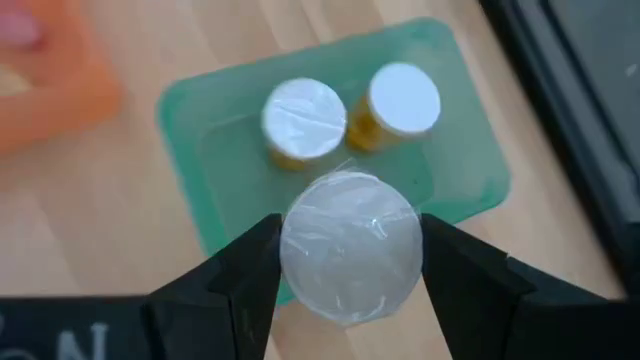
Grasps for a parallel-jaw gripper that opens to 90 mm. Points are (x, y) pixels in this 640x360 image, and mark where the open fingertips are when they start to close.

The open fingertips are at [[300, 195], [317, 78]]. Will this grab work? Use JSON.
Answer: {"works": true}

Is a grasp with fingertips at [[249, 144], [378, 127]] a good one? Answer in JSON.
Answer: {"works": false, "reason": "blocked"}

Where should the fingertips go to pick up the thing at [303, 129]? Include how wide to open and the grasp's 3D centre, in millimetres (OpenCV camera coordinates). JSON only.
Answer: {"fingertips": [[249, 103], [342, 160]], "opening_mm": 68, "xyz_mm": [-14, -31, 204]}

